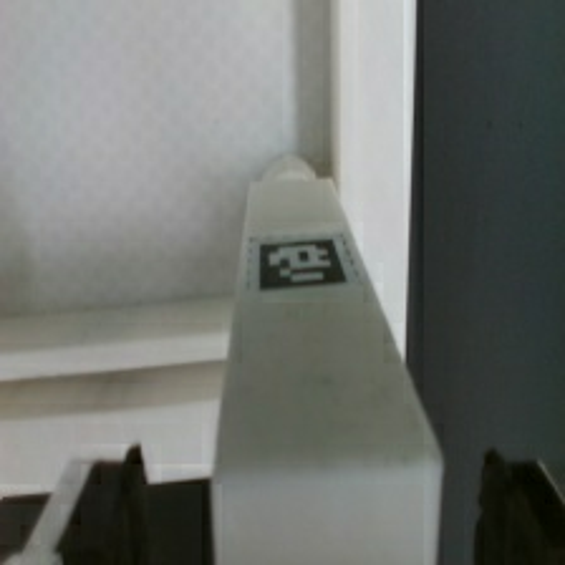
### Which one is closer to the lens, the spot at [467, 288] or the spot at [316, 243], in this image?
The closer one is the spot at [316, 243].

### How far from the camera would you say the spot at [180, 276] is? (in cm)
I'd say 18.3 centimeters.

### Which is at less depth: the spot at [379, 404] or the spot at [114, 235]?
Pretty sure it's the spot at [379, 404].

